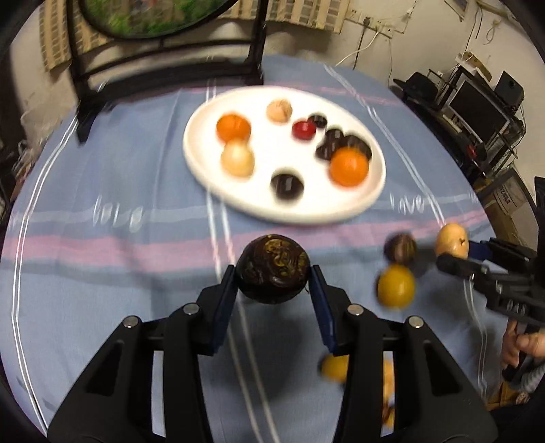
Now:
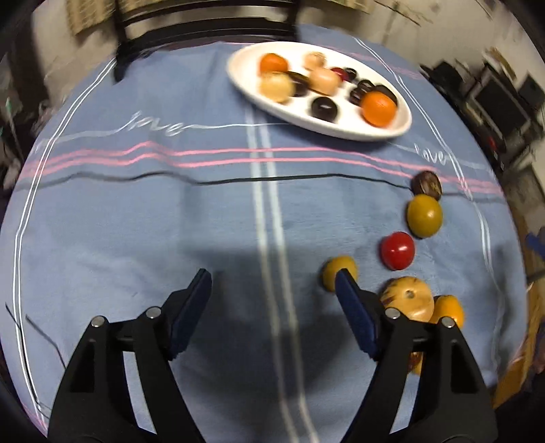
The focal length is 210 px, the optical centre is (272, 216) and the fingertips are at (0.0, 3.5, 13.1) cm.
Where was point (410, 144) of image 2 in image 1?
[385, 195]
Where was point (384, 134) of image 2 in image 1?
[355, 207]
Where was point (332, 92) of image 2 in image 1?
[297, 153]
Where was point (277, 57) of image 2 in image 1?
[236, 118]
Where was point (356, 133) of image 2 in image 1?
[323, 214]
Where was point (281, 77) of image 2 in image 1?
[240, 147]
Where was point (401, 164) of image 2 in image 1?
[374, 227]
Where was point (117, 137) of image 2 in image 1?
[84, 226]
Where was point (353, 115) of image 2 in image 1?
[321, 178]
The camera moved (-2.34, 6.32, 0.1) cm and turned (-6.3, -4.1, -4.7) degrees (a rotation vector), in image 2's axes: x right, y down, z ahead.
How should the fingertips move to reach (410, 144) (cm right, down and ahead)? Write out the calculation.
Same point in image 1: (385, 195)
Lens distortion: too large to triangulate
Estimated depth ≈ 23.6 cm
Right of the camera ≈ 19.5 cm
Down from the camera ≈ -10.2 cm
Offset = (right, down, depth) − fingertips = (19.5, -10.2, 23.6) − (0.0, 3.5, 13.1) = (19.5, -13.7, 10.5) cm
Would closing now pinch that exact spot? no
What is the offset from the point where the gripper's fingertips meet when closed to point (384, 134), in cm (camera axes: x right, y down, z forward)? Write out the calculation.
Same point in image 1: (355, 207)
Lens distortion: too large to triangulate
Estimated depth ≈ 17.9 cm
Right of the camera ≈ 11.4 cm
Down from the camera ≈ -8.3 cm
Offset = (right, down, depth) − fingertips = (11.4, -8.3, 17.9) − (0.0, 3.5, 13.1) = (11.4, -11.8, 4.8) cm
Would closing now pinch that exact spot? no
